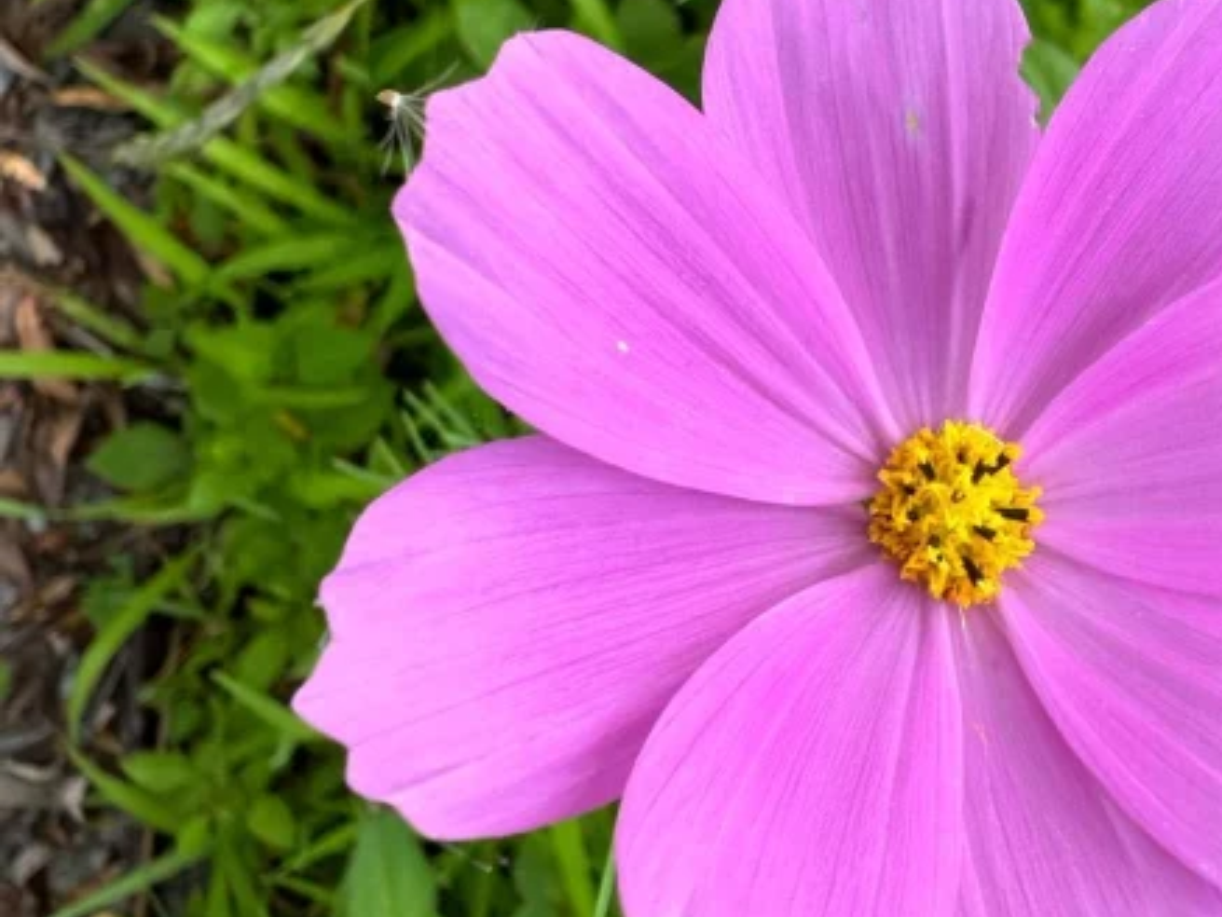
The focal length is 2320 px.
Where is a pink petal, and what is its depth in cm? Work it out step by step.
Pixel: (535, 627)
Edges: (317, 728), (848, 515)
Size in pixels = √((848 - 317)² + (728 - 515)²) = 572 px
True size ≈ 3.4 cm
Distance from the camera = focal length × true size / size in pixels = 2320 × 3.4 / 572 = 13.8 cm
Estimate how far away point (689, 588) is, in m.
0.146
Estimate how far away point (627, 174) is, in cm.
13.9
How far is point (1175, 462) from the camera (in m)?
0.152
